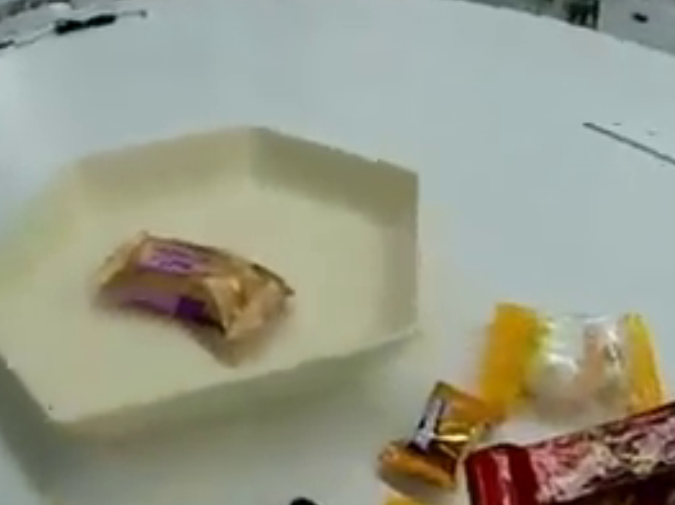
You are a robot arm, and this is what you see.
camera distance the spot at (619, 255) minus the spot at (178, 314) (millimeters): 56
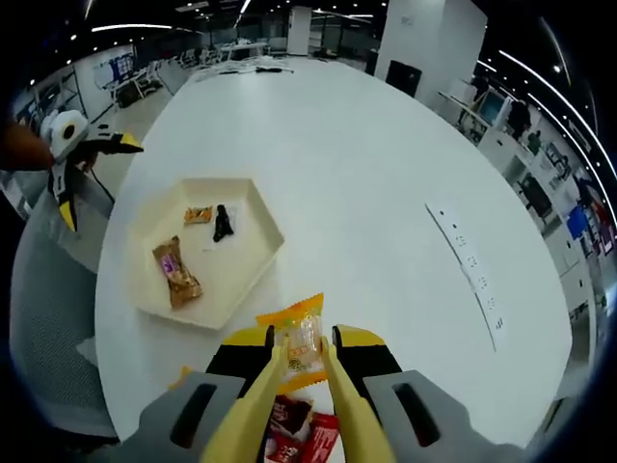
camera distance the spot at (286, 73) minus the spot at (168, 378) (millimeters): 636
